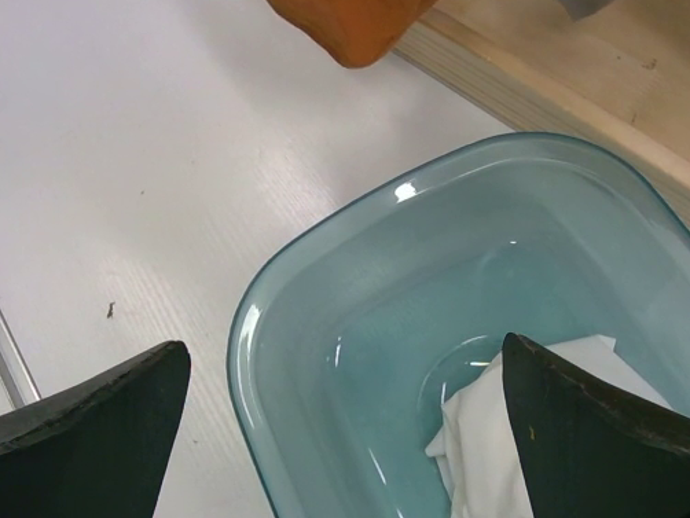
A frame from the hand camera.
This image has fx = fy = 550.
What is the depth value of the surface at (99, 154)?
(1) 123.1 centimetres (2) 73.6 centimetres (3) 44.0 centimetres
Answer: (3) 44.0 centimetres
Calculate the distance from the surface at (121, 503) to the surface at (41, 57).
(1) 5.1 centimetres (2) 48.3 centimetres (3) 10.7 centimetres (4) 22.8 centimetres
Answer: (2) 48.3 centimetres
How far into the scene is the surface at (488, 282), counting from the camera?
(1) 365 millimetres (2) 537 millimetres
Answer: (1) 365 millimetres
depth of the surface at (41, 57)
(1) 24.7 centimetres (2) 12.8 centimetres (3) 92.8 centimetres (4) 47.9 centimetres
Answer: (4) 47.9 centimetres
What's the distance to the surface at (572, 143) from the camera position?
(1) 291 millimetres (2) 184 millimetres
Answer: (1) 291 millimetres
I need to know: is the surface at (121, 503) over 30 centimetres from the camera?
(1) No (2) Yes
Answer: (1) No
